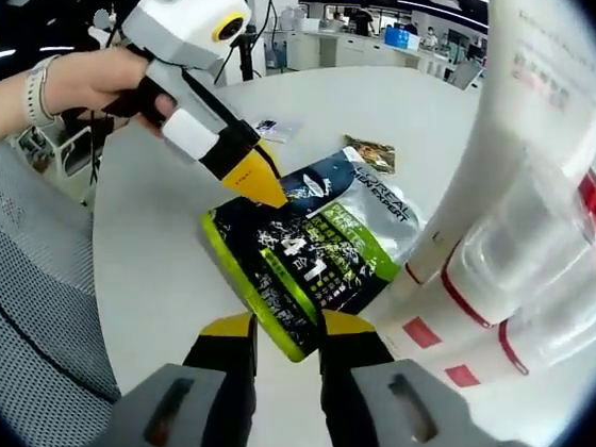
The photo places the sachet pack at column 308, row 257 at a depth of 14.3 centimeters.
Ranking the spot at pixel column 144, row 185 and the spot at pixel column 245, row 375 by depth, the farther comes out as the spot at pixel column 144, row 185.
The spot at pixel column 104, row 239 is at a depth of 15.2 centimeters.
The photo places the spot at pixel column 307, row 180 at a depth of 17.9 centimeters.
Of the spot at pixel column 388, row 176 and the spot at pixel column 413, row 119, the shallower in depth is the spot at pixel column 388, row 176.
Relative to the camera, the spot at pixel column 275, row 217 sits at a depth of 15.9 centimeters.
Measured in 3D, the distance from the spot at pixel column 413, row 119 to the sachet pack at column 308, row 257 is 32.4 centimeters.
